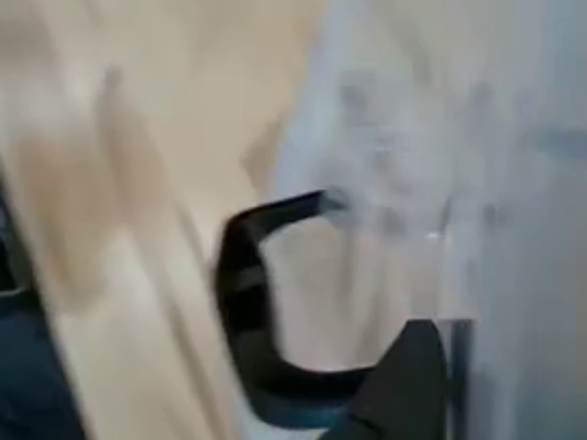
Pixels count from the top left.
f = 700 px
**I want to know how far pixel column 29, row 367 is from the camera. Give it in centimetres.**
44.0

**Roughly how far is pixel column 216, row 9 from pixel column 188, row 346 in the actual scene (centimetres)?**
15.1

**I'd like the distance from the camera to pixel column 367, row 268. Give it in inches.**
10.1

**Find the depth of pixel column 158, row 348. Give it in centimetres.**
34.5

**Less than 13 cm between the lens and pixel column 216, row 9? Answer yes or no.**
no

